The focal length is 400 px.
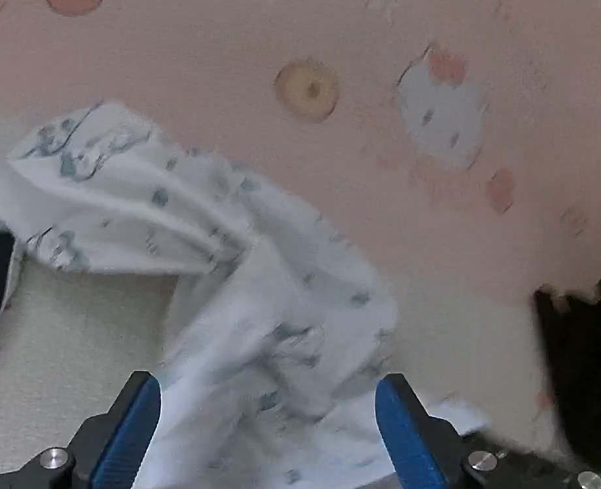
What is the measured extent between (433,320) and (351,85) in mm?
247

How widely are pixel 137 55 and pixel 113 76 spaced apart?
31mm

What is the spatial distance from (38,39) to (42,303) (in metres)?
0.234

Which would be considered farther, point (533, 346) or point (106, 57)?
point (533, 346)

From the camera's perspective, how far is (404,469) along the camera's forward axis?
8.6cm

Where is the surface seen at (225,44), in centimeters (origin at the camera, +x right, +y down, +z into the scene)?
(-6.6, -18.6, 33.7)

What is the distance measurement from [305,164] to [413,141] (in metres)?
0.147

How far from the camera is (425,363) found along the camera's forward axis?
1.103 feet

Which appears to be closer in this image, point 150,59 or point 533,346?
point 150,59

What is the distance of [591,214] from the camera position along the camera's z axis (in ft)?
1.916

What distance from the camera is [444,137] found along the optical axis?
0.447m

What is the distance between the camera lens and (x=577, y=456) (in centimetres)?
36.6

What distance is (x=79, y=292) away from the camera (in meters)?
0.219

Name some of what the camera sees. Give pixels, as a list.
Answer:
- printed shorts [266,323]

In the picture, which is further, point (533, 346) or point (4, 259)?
point (533, 346)

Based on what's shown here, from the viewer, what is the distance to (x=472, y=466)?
0.226 feet

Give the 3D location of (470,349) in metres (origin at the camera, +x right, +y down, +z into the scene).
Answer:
(0.176, 0.104, 0.379)

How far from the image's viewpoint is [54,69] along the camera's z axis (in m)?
0.264
